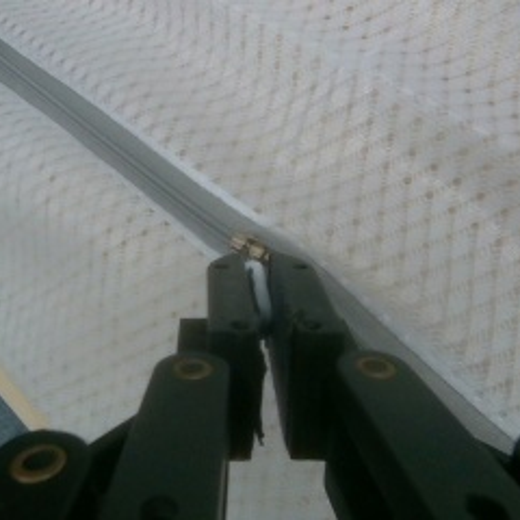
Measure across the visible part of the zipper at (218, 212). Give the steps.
Physical size ≈ 1.7 cm
Opposite edges: (200, 238), (229, 198)
Size in pixels = √((229 − 200)² + (238 − 198)²) = 49 px
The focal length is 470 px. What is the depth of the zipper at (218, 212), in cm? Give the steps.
Depth = focal length × physical size / size in pixels = 470 × 1.7 / 49 = 16.3 cm
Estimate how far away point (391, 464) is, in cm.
5.3
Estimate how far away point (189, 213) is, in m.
0.161
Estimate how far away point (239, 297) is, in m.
0.089
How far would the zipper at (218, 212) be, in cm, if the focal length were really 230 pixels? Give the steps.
Depth = focal length × physical size / size in pixels = 230 × 1.7 / 49 = 8.0 cm
